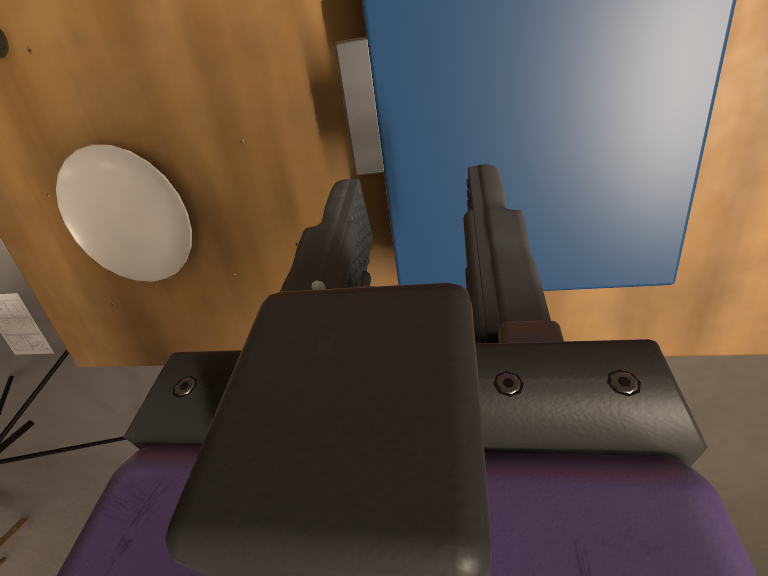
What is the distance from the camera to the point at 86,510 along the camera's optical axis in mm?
2309

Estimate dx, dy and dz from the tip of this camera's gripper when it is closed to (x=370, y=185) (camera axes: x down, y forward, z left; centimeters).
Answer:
(-4.8, 15.9, 2.3)

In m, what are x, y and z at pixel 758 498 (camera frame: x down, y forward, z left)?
(0.818, 1.559, -1.455)

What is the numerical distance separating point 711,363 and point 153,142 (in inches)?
64.90

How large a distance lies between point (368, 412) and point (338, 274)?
71mm

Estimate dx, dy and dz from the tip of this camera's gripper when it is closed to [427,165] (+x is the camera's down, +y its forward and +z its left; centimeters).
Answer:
(-3.8, 7.6, -1.3)

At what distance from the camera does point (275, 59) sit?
0.925 ft

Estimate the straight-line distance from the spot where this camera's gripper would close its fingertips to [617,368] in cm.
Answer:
10.3

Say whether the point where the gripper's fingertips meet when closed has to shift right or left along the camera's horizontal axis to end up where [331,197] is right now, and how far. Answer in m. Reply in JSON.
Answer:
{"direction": "left", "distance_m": 0.031}

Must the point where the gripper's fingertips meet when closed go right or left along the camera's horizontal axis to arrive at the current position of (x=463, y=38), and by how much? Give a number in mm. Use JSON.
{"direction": "right", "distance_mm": 27}

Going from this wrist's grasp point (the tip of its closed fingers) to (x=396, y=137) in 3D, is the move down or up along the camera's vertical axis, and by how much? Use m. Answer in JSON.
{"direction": "up", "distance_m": 0.053}

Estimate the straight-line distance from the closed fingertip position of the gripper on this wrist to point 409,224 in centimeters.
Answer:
9.5

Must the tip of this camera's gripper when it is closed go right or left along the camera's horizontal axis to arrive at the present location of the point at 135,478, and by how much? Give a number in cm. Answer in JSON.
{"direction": "left", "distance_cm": 5.3}

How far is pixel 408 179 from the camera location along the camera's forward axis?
0.236 m

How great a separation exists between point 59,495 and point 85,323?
265.3 cm

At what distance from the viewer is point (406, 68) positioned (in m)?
0.210

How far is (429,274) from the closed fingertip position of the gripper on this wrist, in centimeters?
11.2

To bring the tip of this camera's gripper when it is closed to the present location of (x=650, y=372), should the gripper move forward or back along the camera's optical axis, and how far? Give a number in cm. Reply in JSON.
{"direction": "back", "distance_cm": 9.0}

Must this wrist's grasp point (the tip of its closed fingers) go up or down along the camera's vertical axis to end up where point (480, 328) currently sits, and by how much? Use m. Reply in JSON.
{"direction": "down", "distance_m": 0.041}

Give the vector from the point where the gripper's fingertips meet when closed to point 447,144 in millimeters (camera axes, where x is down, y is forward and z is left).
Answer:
(-48, 70, -23)
